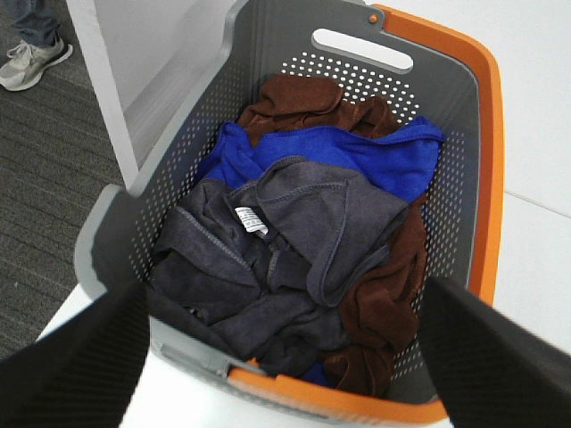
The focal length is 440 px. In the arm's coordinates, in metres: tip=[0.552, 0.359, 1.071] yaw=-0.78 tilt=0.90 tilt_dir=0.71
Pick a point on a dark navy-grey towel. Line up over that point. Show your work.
Dark navy-grey towel: at (285, 241)
Where the gripper would land: (248, 385)
Offset right in the picture ≈ 0.037 m
Offset up in the picture ≈ 0.143 m
Picture right, in the arm's axes = (cos(yaw), sin(yaw)) = (cos(-0.78), sin(-0.78)) = (0.711, -0.703)
Picture up, in the arm's axes = (-sin(yaw), cos(yaw)) = (0.703, 0.711)
Move = offset right × picture right + offset up × picture up = 0.037 × (0.711, -0.703) + 0.143 × (0.703, 0.711) = (0.127, 0.076) m
Target = tip + move = (0.552, 0.359) + (0.127, 0.076) = (0.679, 0.435) m
Distance to move = √(0.127² + 0.076²) = 0.148 m
Lined up before the move (within 0.02 m)? 0.148 ≥ 0.02, so no
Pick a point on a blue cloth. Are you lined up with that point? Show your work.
Blue cloth: at (375, 156)
Where the gripper would land: (248, 385)
Offset right in the picture ≈ 0.141 m
Offset up in the picture ≈ 0.264 m
Picture right, in the arm's axes = (cos(yaw), sin(yaw)) = (cos(-0.78), sin(-0.78)) = (0.711, -0.703)
Picture up, in the arm's axes = (-sin(yaw), cos(yaw)) = (0.703, 0.711)
Move = offset right × picture right + offset up × picture up = 0.141 × (0.711, -0.703) + 0.264 × (0.703, 0.711) = (0.286, 0.089) m
Target = tip + move = (0.552, 0.359) + (0.286, 0.089) = (0.838, 0.448) m
Distance to move = √(0.286² + 0.089²) = 0.300 m
Lined up (within 0.02 m)? 0.300 ≥ 0.02, so no
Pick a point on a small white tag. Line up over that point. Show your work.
Small white tag: at (251, 219)
Where the gripper would land: (248, 385)
Offset right in the picture ≈ 0.001 m
Offset up in the picture ≈ 0.151 m
Picture right, in the arm's axes = (cos(yaw), sin(yaw)) = (cos(-0.78), sin(-0.78)) = (0.711, -0.703)
Picture up, in the arm's axes = (-sin(yaw), cos(yaw)) = (0.703, 0.711)
Move = offset right × picture right + offset up × picture up = 0.001 × (0.711, -0.703) + 0.151 × (0.703, 0.711) = (0.107, 0.107) m
Target = tip + move = (0.552, 0.359) + (0.107, 0.107) = (0.659, 0.466) m
Distance to move = √(0.107² + 0.107²) = 0.151 m
Lined up before the move (within 0.02 m)? 0.151 ≥ 0.02, so no
